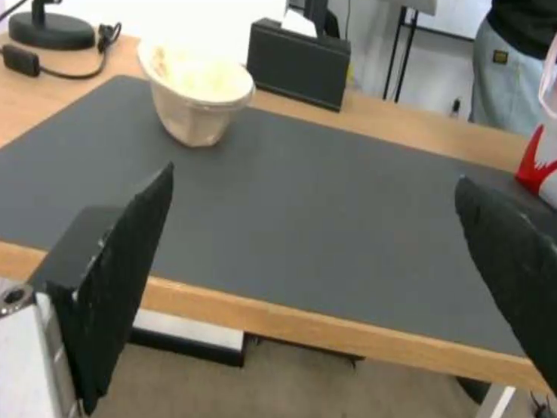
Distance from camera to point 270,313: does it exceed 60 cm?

No.

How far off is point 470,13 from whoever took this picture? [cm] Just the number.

302.7

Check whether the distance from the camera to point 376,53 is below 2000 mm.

No.

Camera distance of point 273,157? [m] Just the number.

0.494

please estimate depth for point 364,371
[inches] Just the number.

56.4

